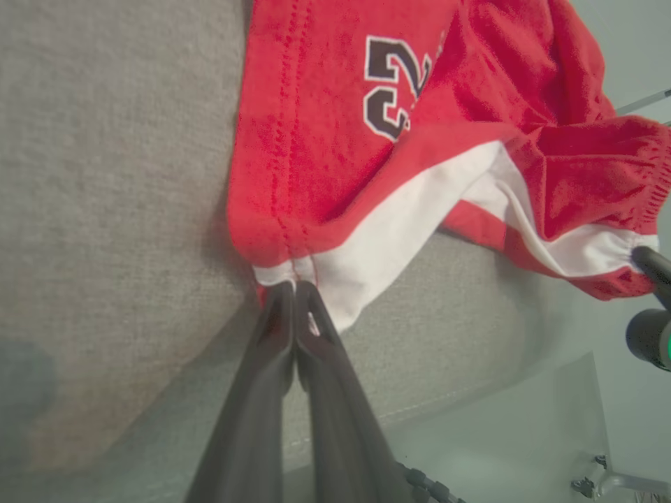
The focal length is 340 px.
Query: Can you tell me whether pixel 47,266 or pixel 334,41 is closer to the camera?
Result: pixel 47,266
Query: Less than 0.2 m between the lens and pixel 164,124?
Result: yes
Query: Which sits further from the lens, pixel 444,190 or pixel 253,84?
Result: pixel 444,190
